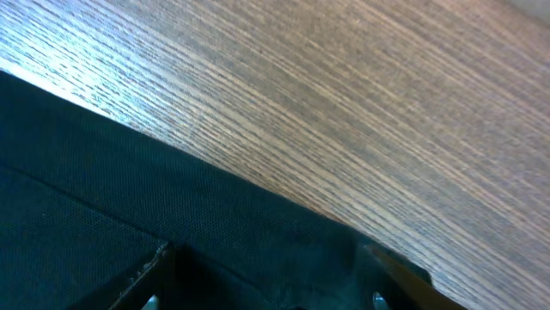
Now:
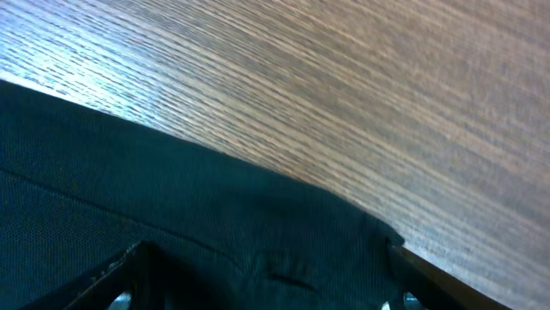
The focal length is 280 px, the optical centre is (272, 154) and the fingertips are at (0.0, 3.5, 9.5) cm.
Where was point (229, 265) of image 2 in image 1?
[257, 295]
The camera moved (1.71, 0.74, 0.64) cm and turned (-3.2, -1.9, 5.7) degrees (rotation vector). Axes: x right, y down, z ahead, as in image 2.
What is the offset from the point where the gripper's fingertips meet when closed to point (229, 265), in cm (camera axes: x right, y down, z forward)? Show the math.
In image 1: (257, 295)
Lens distortion: small
Corrected for the turn = (257, 295) rotated by (3.2, 1.9, -5.7) degrees = (279, 276)
Disparity in x = 279 - 229 = 50 px
Pixels from centre = 279 - 272 = 7 px
Depth = (focal length * move right - pixels from centre * move ahead) / disparity = (280 * 1.71 - 7 * 0.64) / 50 = (478.8 - 4.48) / 50 = 474.32 / 50 = 9.5 cm
Right of the camera = (x - centre x) * depth / focal length = (229 - 272) * 9.5 / 280 = -1.5 cm
Down from the camera = (y - centre y) * depth / focal length = (265 - 154) * 9.5 / 280 = 3.8 cm
Offset = (right, down, depth) - fingertips = (-1.5, 3.8, 9.5) - (0.0, 3.5, 9.5) = (-1.5, 0.3, 0.0) cm
Between the fingers? yes
